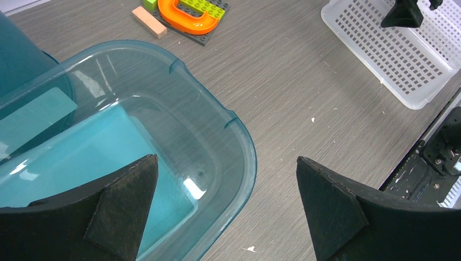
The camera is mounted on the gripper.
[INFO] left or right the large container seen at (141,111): left
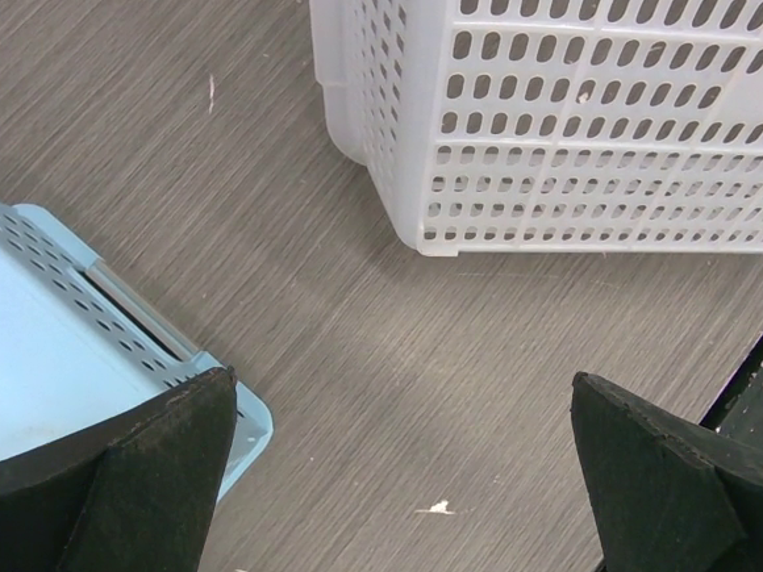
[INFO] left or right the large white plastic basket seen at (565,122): right
